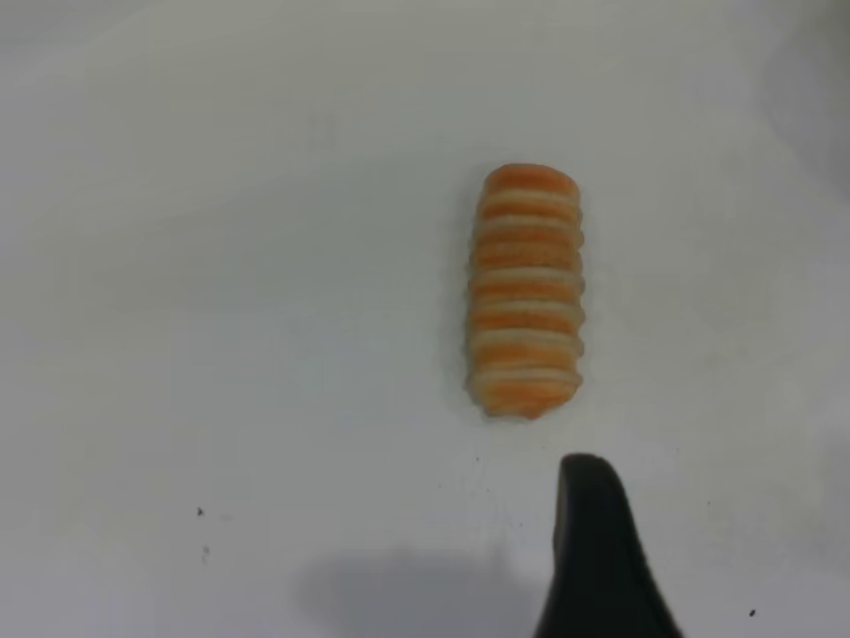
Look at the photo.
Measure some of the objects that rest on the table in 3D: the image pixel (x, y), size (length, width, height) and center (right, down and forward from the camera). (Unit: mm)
- orange ridged bread roll: [526, 285], [145, 62, 41], [57, -15, 468] mm

